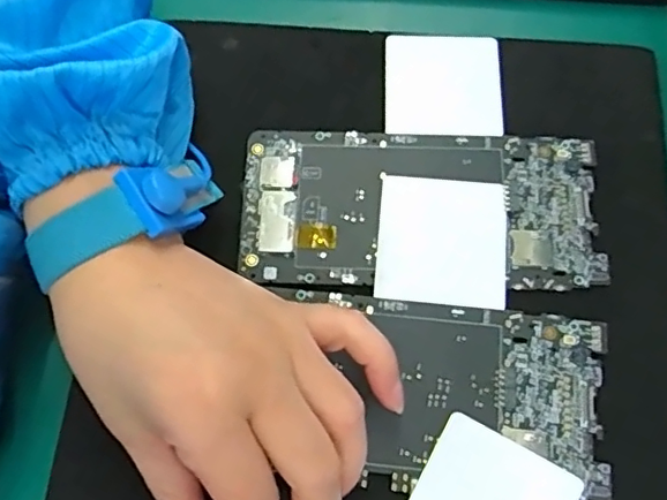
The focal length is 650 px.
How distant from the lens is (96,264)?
0.730 feet

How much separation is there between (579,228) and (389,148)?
9.1 cm

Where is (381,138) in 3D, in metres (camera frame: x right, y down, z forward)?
(0.022, -0.051, 0.298)

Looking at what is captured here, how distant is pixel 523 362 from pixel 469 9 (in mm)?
193

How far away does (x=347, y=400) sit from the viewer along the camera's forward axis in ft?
0.725

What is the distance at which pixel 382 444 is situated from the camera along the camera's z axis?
25.3cm

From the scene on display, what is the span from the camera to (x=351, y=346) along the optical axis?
0.232m

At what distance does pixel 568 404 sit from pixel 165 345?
156mm

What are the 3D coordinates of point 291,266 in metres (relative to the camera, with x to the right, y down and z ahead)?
(-0.018, 0.007, 0.279)

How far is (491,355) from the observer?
10.28 inches

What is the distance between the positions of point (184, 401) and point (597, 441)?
15.9 cm

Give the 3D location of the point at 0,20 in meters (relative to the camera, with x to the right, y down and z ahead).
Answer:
(-0.118, -0.081, 0.230)

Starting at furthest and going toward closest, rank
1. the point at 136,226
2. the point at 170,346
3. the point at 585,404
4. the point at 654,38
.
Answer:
the point at 654,38 > the point at 585,404 > the point at 136,226 > the point at 170,346

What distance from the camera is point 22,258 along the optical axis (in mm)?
245

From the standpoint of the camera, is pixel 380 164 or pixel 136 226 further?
pixel 380 164

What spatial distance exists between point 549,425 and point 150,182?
176 millimetres

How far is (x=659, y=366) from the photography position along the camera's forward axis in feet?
0.862

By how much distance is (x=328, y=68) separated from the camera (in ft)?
1.044

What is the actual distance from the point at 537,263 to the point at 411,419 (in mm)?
86

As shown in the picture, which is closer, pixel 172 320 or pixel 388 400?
pixel 172 320

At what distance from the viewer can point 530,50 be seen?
325 mm

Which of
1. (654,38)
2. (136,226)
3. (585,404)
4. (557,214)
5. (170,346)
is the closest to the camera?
(170,346)

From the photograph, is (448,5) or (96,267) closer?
(96,267)
